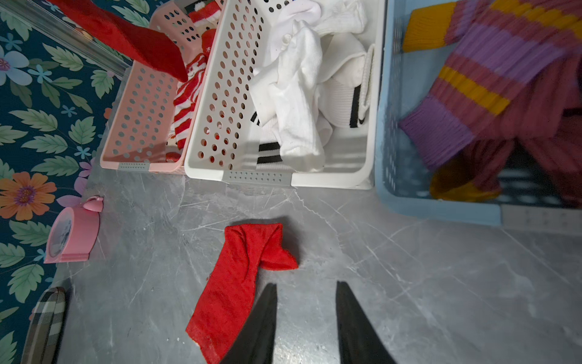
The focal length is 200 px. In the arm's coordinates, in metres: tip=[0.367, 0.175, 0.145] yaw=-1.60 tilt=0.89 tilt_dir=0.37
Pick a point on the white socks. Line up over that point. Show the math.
White socks: at (299, 94)
Where the gripper would land: (357, 272)
Gap right in the picture ≈ -0.024 m
Gap up in the picture ≈ 0.150 m
Picture right, in the arm's axes = (cos(yaw), sin(yaw)) = (cos(-1.60), sin(-1.60)) = (-0.029, -1.000)
Picture up, in the arm's axes = (-sin(yaw), cos(yaw)) = (1.000, -0.029)
Move = gap right × picture right + gap up × picture up = -0.024 × (-0.029, -1.000) + 0.150 × (1.000, -0.029) = (0.151, 0.020) m
New position = tip + move = (0.367, 0.175) + (0.151, 0.020) = (0.518, 0.195) m
Length of the move = √(0.151² + 0.020²) = 0.152 m
Lined up before moving (within 0.02 m)? 0.152 ≥ 0.02, so no
